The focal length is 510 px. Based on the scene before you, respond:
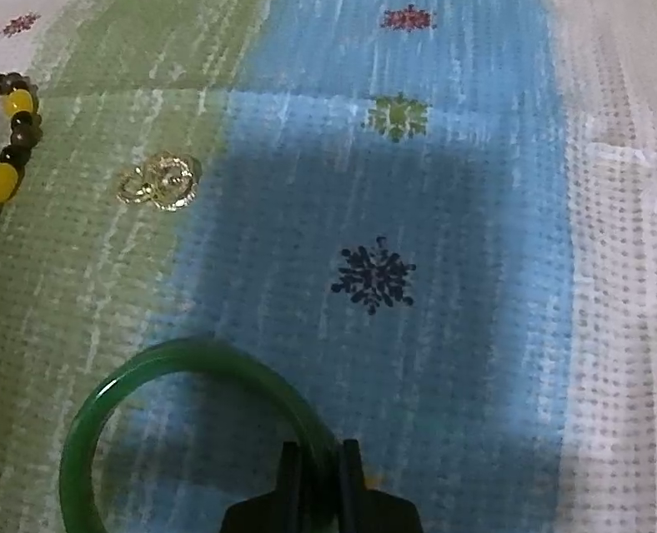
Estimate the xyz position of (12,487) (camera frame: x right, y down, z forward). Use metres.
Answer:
(-0.092, 0.061, 0.117)

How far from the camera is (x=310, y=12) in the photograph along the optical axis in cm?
19.7

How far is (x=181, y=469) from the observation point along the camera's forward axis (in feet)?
0.397

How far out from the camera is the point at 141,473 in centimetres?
12.0

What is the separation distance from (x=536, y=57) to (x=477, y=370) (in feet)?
0.435

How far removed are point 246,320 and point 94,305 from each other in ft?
0.155

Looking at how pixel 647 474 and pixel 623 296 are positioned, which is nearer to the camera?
pixel 647 474

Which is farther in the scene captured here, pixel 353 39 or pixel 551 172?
pixel 353 39

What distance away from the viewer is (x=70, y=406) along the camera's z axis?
128mm

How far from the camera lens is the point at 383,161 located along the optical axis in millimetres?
161

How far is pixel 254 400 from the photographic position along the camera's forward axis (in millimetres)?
129

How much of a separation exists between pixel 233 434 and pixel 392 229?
74 mm

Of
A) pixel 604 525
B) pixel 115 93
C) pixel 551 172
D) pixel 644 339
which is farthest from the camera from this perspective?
pixel 115 93

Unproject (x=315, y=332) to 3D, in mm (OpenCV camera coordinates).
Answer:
(-3, 18, 137)

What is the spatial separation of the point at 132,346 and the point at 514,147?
0.446 ft

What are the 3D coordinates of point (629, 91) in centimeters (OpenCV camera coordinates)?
(12.3, -7.7, 17.8)

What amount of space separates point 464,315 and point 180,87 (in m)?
0.129

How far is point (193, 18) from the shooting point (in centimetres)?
19.8

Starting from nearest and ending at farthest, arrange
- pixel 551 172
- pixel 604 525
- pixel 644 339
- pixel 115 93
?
pixel 604 525 < pixel 644 339 < pixel 551 172 < pixel 115 93

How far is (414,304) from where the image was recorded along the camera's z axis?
0.140 metres

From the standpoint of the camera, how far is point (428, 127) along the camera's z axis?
167 millimetres

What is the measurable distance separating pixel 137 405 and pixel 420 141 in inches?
4.69

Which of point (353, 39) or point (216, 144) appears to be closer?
point (216, 144)
